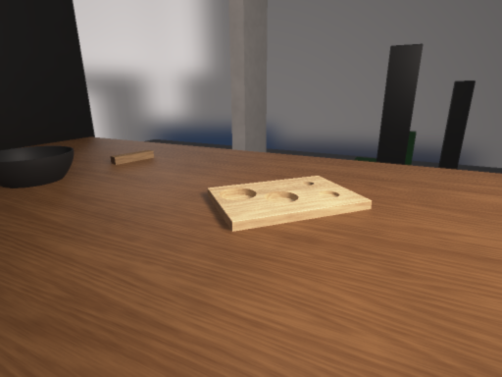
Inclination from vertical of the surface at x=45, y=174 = 29 deg
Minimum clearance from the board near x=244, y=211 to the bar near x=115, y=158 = 23 centimeters
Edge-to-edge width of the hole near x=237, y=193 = 4 centimeters
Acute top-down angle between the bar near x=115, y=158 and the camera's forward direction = 41 deg
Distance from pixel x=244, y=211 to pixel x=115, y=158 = 31 centimeters
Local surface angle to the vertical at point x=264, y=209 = 90 deg
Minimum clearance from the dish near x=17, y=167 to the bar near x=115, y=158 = 6 centimeters
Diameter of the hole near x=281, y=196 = 4 centimeters
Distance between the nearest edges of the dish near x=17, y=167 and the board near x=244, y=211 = 20 centimeters
